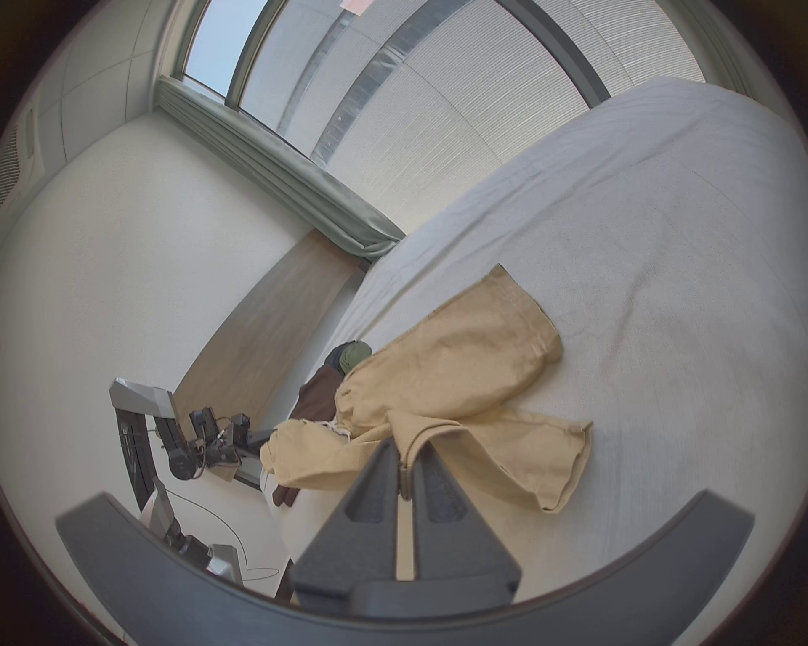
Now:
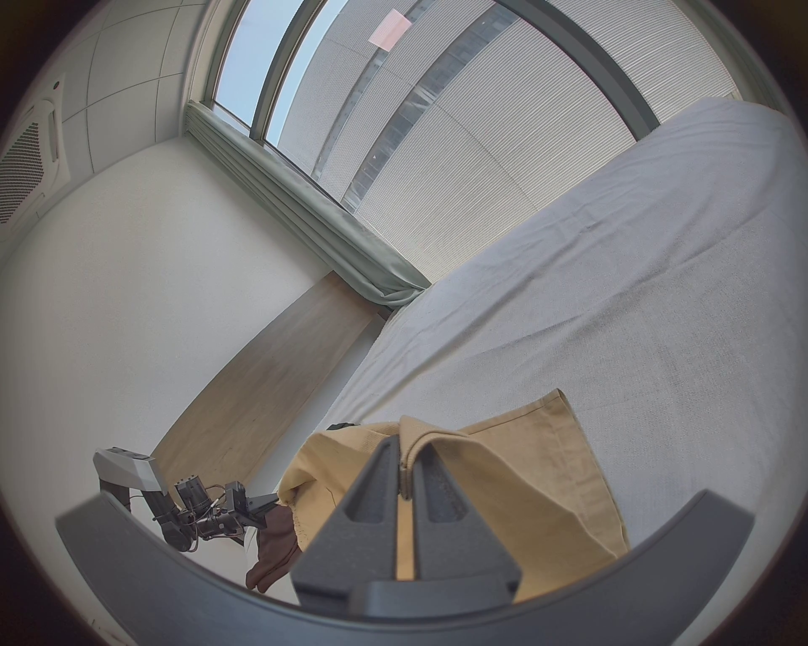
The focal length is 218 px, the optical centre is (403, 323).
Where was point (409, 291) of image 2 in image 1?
[387, 243]
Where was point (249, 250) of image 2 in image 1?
[233, 214]
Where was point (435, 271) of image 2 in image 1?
[410, 223]
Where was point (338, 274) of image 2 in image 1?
[319, 230]
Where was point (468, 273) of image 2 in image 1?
[439, 220]
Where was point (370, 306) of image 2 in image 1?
[351, 259]
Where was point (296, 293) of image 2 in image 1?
[282, 250]
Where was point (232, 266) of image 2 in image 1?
[218, 230]
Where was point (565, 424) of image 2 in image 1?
[504, 281]
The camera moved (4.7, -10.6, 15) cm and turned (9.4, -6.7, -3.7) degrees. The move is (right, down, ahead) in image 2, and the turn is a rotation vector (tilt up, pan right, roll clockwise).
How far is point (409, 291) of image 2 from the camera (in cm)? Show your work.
Same point in image 1: (387, 243)
Lens distortion: small
Corrected for the turn = (387, 243) rotated by (-9.4, 6.7, 3.7) degrees = (417, 282)
Parallax in y = 282 − 291 = -9 px, too small to triangulate
Estimated depth ≈ 126.3 cm
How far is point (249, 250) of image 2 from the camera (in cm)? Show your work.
Same point in image 1: (233, 214)
Lens distortion: too large to triangulate
Estimated depth ≈ 108.6 cm
